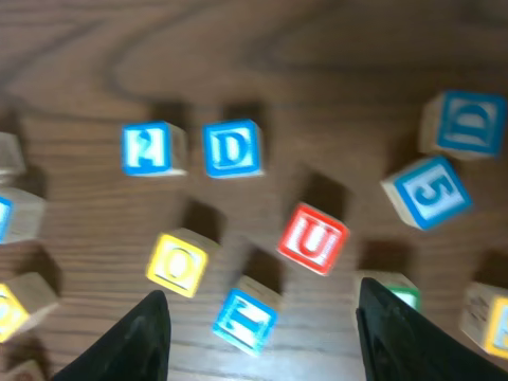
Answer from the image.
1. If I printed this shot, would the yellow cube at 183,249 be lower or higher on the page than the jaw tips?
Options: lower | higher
higher
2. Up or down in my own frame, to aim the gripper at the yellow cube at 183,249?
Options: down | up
down
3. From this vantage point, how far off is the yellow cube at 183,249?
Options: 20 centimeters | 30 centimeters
20 centimeters
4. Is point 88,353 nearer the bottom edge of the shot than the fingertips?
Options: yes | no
yes
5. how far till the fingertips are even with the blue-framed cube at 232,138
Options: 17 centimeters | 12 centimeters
12 centimeters
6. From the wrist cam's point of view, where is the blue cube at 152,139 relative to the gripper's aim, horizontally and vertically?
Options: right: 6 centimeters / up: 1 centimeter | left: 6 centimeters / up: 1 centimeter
left: 6 centimeters / up: 1 centimeter
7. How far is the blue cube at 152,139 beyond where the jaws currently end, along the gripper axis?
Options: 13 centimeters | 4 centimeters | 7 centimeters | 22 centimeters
13 centimeters
